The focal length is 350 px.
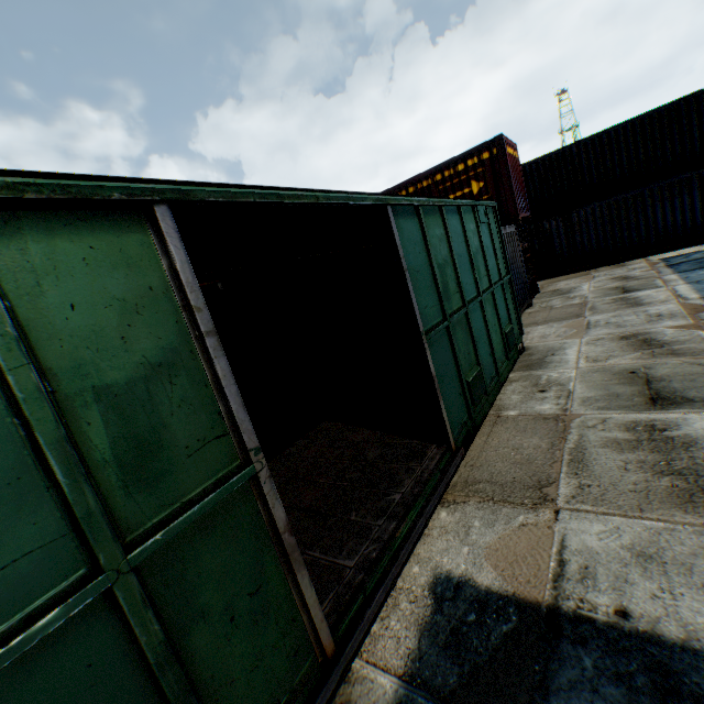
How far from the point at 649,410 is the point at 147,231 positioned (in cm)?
586

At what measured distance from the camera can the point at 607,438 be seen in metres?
4.33

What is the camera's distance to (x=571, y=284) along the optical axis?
14.9 m

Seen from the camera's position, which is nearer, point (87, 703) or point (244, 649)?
point (87, 703)

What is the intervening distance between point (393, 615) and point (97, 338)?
3.03m

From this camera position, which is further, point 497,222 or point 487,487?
point 497,222

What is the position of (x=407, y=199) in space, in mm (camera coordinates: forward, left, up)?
(4211, -665, 1823)

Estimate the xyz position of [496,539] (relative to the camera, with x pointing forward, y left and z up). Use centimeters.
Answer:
(337, -138, -179)

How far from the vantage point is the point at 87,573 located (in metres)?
1.47

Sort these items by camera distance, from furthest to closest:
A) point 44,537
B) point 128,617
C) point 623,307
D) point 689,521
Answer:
point 623,307
point 689,521
point 128,617
point 44,537

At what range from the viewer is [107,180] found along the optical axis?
1.71m

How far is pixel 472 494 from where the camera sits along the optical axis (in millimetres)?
4082

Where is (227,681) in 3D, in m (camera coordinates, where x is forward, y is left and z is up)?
(1.87, 0.66, -1.75)

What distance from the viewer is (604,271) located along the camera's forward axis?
1553 cm

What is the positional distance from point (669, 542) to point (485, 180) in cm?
1269

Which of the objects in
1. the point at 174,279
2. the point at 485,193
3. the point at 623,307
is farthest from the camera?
the point at 485,193

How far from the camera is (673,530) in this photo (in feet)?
9.57

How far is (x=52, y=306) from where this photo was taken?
4.90ft

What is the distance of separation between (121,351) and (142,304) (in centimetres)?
26

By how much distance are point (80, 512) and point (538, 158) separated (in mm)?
22225

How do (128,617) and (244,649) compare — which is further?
(244,649)

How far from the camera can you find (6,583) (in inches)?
50.6

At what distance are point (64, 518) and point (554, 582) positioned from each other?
130 inches
